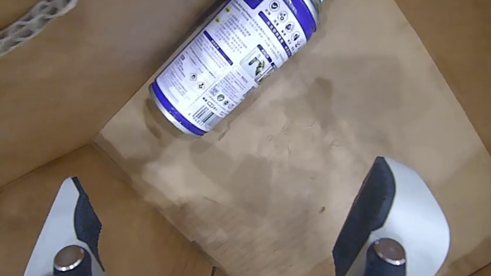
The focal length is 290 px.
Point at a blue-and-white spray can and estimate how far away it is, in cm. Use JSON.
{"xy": [237, 47], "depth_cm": 14.8}
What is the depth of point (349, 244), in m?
0.088
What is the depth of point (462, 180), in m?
0.206
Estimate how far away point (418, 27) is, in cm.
17.2
